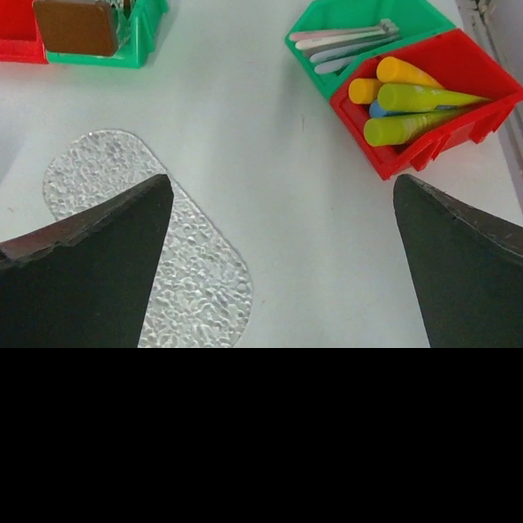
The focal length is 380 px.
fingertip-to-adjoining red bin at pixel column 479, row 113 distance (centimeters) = 32
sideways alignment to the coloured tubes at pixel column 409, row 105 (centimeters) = 13 to the right
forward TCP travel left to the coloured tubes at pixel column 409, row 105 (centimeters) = 19
